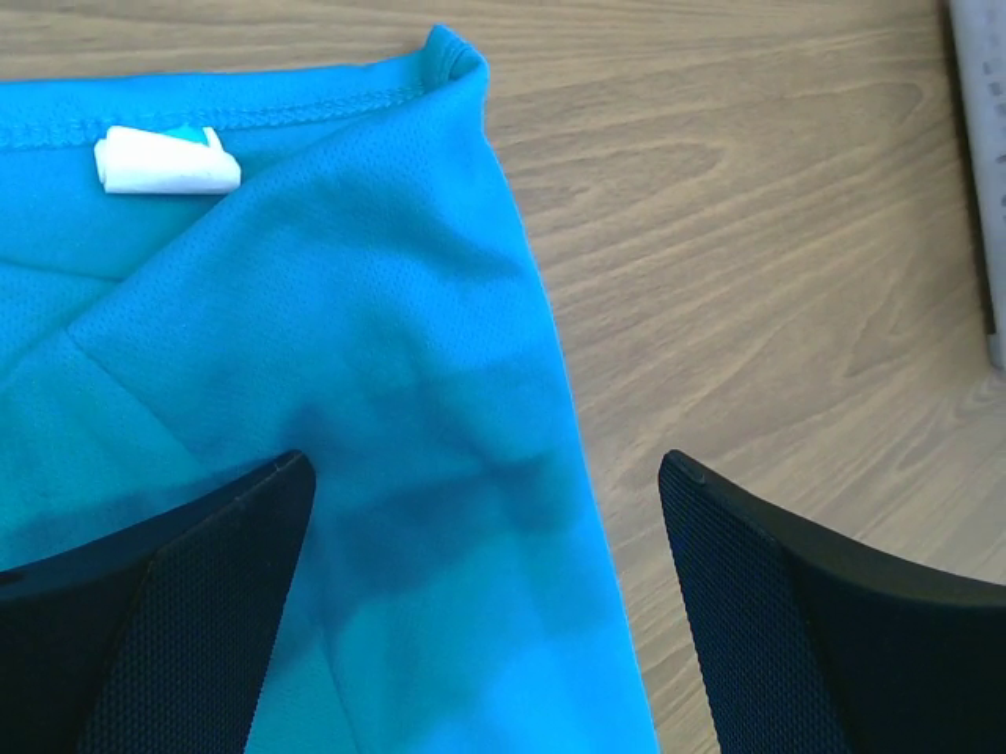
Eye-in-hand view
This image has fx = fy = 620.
Planning a pinch grasp on the small white label: how wide is it?
Answer: 0.012 meters
Compute the depth of the small white label in camera coordinates.
A. 0.128 meters B. 0.064 meters C. 0.016 meters D. 0.032 meters
Answer: A
